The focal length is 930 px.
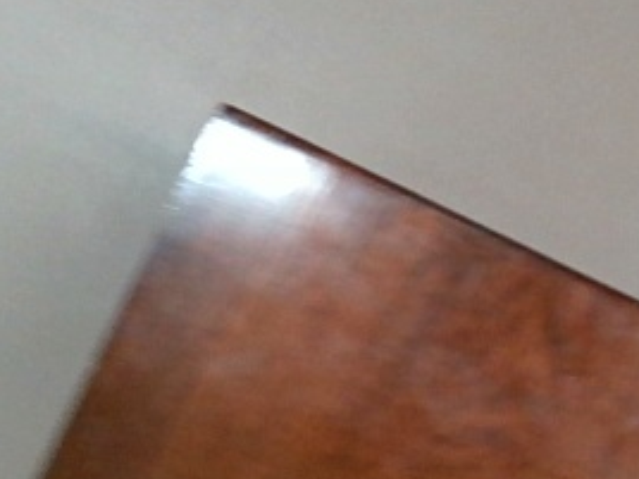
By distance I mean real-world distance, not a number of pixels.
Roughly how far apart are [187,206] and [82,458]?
10.4 centimetres

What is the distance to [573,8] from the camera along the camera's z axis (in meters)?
0.568

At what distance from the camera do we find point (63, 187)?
611 mm

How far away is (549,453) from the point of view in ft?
1.101

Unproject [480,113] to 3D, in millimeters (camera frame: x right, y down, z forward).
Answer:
(100, -78, 571)

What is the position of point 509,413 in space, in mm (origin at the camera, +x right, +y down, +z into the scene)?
(71, 66, 340)

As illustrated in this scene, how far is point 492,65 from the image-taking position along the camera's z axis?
0.573 meters

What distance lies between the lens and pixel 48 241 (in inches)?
23.96

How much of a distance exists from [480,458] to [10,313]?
0.364m

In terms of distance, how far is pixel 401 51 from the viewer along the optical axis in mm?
584

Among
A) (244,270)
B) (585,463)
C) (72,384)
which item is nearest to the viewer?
(585,463)

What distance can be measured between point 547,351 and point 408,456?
0.216 feet

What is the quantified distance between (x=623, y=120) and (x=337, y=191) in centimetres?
26.9

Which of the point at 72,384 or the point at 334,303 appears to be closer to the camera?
the point at 334,303

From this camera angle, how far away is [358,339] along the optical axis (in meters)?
0.353

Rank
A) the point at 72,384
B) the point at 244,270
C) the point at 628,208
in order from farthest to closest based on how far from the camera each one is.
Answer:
the point at 72,384 → the point at 628,208 → the point at 244,270

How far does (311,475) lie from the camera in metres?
0.351

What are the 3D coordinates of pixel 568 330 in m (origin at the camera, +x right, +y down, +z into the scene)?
(0.094, 0.034, 0.340)

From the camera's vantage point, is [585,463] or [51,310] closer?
[585,463]

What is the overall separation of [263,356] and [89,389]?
0.067 m

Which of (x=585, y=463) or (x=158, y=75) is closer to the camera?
(x=585, y=463)

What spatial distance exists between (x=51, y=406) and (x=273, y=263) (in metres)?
0.290

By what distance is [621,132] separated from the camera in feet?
1.816
